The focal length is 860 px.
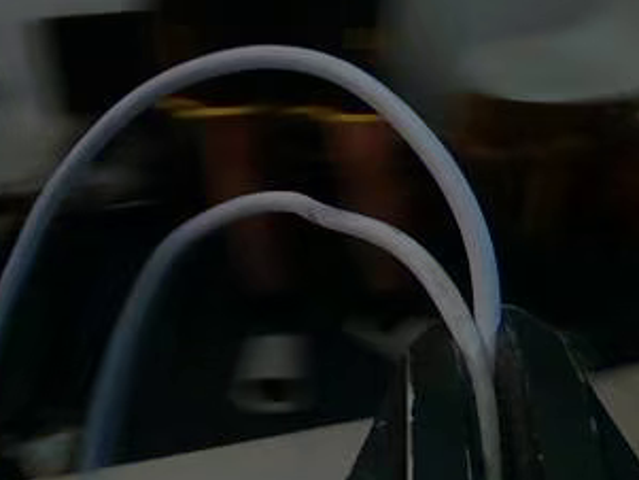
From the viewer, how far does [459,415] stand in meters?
0.083

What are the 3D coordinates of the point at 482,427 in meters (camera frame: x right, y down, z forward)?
(0.016, 0.018, 0.083)

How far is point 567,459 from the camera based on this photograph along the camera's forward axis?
0.074 metres

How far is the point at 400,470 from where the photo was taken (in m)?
0.078

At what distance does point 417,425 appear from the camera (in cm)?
8.1

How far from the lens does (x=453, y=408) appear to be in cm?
8.3

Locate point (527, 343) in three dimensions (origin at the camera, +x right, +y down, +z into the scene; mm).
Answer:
(22, 11, 88)

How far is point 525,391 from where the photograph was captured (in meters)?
0.082

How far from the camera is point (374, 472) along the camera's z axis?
79mm

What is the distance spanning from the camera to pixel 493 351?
93mm

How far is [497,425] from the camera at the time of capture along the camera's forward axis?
8.4cm

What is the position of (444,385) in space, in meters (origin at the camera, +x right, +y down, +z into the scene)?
(0.013, 0.015, 0.087)
